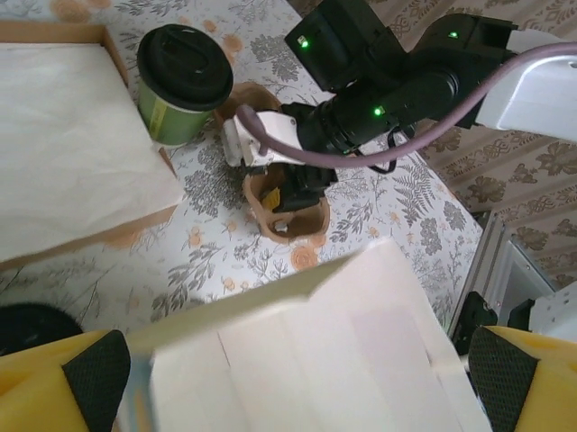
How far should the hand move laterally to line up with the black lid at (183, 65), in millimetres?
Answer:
100 mm left
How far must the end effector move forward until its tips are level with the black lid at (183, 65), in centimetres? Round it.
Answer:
roughly 27 cm
